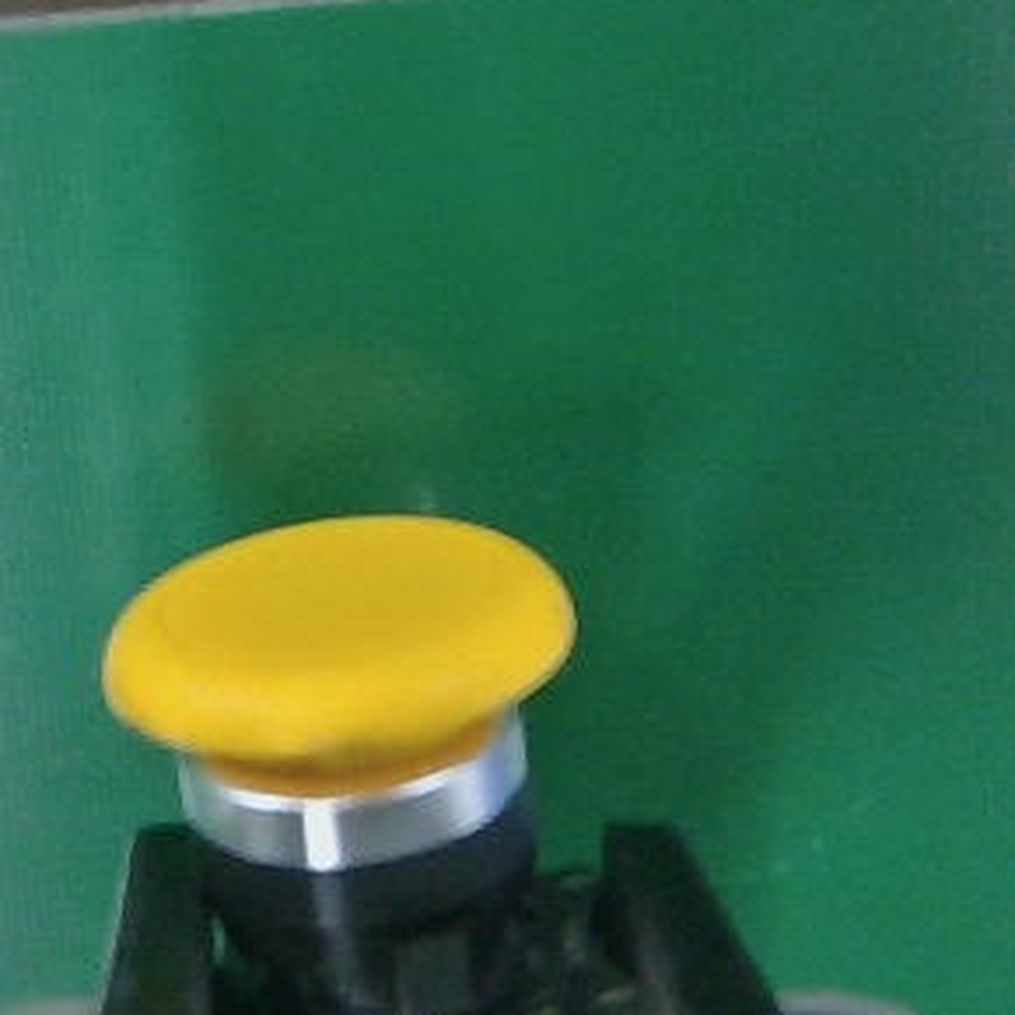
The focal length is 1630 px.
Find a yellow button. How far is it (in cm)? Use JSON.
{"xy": [330, 656], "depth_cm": 14.2}
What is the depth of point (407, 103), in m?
0.164
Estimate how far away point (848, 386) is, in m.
0.171
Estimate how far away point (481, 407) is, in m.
0.170
